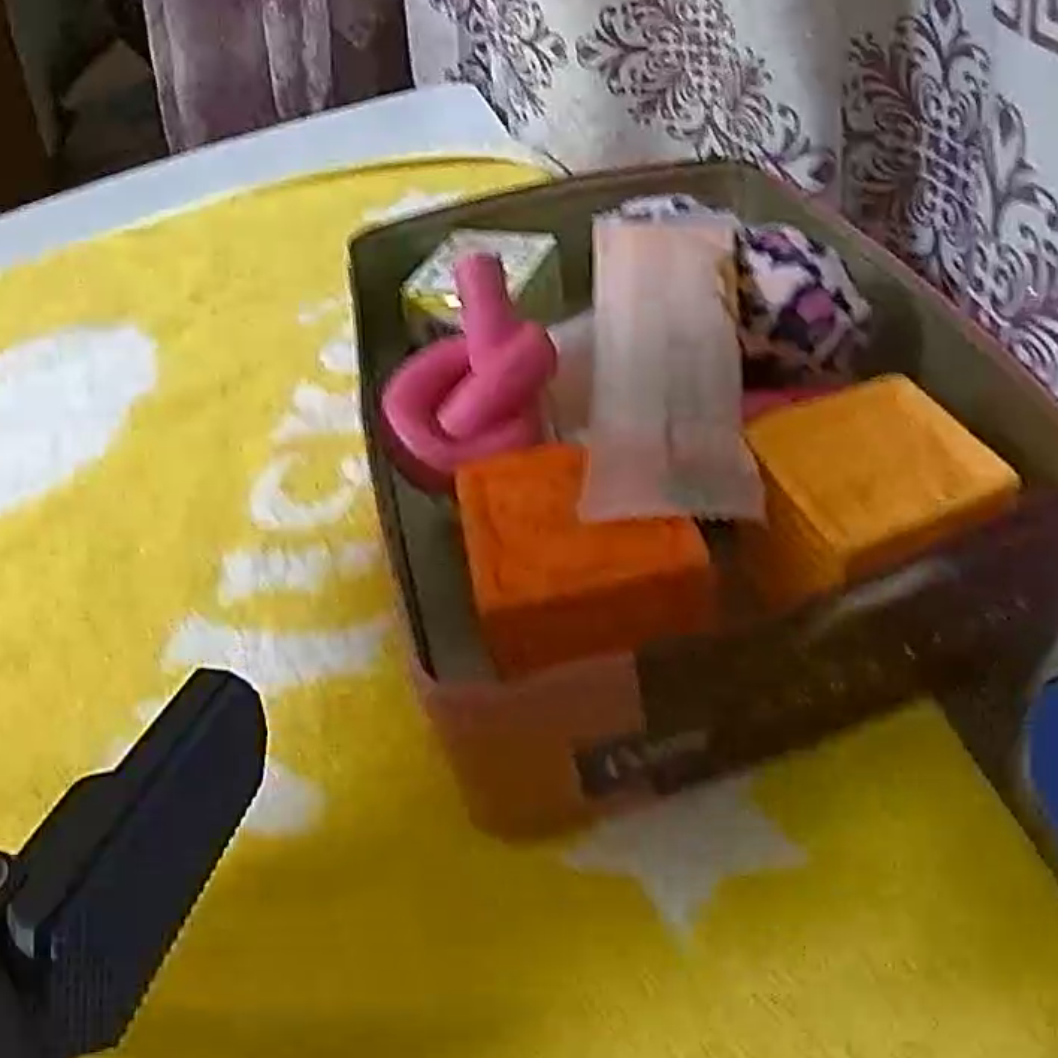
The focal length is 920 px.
Q: To slide the knotted pink rubber tube away from the pale pink sachet located at <664, 377>, which way do I push it, left or right, from the camera's view? Format: JSON
A: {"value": "left"}
Q: Suppose the orange foam block located at <582, 567> was accidentally set down in the yellow-orange block located at <873, 481>'s spot. To return it, should it go left or right in this view? Format: JSON
A: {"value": "left"}
Q: Which side border of the image, left or right, has less space between it and the open red-brown cardboard box located at <785, 664>? Format: JSON
A: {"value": "right"}
Q: Sweeping the gripper from the image's right edge toward its left edge, which object does it meet first, the orange foam block located at <582, 567> or the yellow-orange block located at <873, 481>? Format: JSON
A: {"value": "the yellow-orange block"}
Q: If the frame stays fixed, which way must the picture move to put the open red-brown cardboard box located at <785, 664> in the centre, right or left? Format: JSON
A: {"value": "left"}
